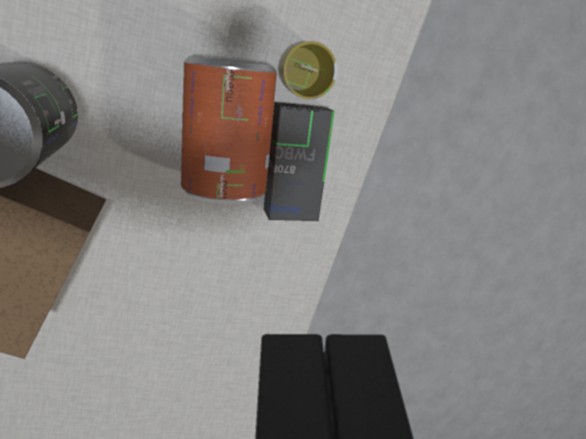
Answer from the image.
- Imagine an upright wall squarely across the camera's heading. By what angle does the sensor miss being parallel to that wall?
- 65 deg.
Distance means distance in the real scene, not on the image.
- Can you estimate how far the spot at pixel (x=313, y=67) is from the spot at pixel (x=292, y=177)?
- 10.3 cm.
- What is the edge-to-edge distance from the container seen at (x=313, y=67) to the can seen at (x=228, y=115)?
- 0.6 cm.
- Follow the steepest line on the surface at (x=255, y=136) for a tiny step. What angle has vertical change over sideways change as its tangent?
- 32 deg.
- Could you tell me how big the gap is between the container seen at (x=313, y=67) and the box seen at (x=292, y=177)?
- 0.8 cm.
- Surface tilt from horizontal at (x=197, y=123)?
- 45 deg.
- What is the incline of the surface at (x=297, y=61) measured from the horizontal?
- 0 deg.
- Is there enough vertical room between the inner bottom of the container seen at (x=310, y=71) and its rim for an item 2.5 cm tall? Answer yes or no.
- Yes.
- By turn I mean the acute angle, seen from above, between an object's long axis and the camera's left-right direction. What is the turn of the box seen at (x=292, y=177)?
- 83 deg.
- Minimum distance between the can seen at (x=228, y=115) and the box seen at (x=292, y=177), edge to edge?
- 0.8 cm.
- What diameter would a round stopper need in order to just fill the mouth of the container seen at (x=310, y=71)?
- 4.2 cm.
